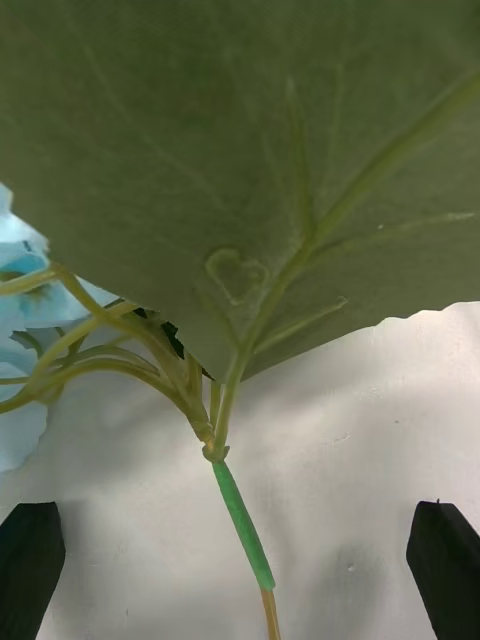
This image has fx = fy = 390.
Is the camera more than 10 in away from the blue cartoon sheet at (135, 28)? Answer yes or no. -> no blue cartoon sheet in view
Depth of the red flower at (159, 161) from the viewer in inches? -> not in view
I want to know how far the green stem at (241, 521) is from the camera. (Unit: inches) -> 4.4
